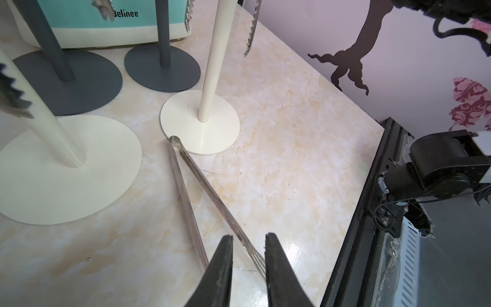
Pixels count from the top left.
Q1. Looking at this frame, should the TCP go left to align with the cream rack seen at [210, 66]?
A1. yes

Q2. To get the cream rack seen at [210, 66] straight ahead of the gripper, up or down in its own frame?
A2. up

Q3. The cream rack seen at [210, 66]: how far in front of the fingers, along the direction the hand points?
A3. 190 millimetres

